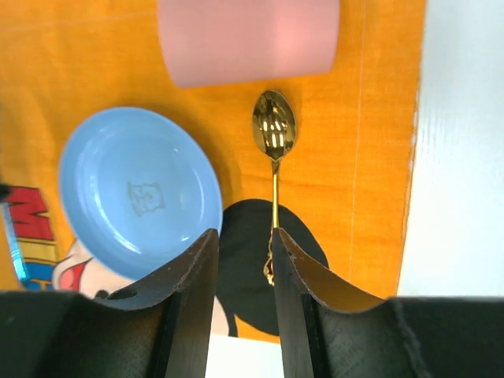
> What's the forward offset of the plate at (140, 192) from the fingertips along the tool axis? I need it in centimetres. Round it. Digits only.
15
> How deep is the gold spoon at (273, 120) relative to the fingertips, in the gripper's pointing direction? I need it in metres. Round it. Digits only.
0.15
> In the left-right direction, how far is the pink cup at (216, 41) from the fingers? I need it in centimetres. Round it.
2 left
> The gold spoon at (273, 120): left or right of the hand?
right
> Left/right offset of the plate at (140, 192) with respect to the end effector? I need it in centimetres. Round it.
12 left
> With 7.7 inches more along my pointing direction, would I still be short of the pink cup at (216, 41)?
No
